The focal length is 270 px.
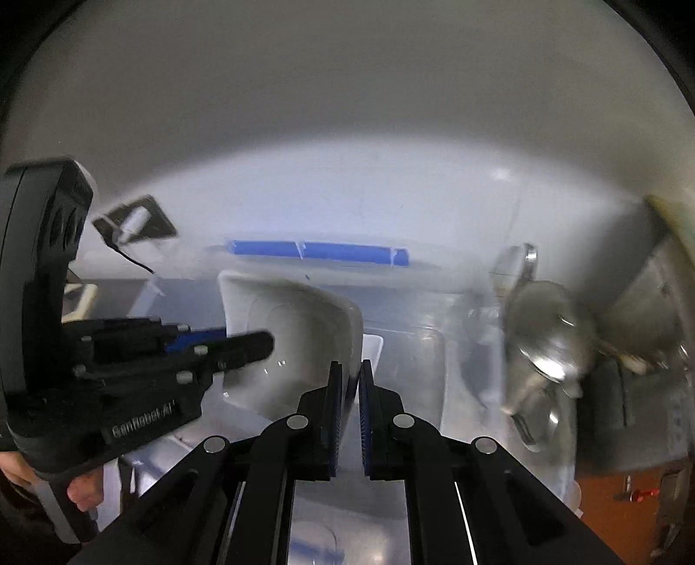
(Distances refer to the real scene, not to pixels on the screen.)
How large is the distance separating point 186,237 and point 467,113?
410mm

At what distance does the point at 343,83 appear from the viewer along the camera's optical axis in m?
0.152

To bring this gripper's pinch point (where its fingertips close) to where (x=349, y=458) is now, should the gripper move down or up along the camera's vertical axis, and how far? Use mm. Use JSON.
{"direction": "down", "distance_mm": 159}

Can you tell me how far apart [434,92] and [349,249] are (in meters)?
0.193

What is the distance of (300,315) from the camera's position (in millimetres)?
167

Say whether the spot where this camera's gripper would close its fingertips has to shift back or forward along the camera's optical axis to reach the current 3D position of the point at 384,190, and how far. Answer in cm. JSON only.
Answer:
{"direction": "forward", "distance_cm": 10.5}

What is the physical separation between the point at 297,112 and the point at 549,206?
0.244 meters

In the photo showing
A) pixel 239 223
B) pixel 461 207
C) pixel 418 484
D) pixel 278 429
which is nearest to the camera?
pixel 418 484

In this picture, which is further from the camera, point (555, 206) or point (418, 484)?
point (555, 206)

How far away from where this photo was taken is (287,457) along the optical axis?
64mm

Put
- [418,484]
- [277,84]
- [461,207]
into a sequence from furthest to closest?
1. [461,207]
2. [277,84]
3. [418,484]

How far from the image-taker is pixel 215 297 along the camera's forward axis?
17.83 inches

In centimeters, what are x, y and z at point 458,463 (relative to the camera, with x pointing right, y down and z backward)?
(3.3, 4.9, -6.3)

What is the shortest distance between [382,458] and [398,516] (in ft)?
0.899

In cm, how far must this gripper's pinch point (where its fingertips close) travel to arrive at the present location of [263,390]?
7.8

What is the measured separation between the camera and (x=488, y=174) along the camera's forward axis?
0.190 meters

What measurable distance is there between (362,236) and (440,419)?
0.775 ft

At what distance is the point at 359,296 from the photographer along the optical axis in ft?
1.285

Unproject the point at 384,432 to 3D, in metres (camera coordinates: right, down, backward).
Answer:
(0.012, 0.043, -0.077)

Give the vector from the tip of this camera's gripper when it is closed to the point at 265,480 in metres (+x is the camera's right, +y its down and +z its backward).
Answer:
(-0.021, 0.009, 0.076)

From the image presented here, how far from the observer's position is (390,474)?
6.5 cm

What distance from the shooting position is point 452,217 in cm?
24.0

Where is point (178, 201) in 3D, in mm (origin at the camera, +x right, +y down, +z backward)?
(-230, -131, -293)

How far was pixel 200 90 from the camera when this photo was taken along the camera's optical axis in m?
0.160

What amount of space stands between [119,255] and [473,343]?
752 mm

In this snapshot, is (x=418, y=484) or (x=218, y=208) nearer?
(x=418, y=484)

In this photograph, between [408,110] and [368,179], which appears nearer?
[408,110]
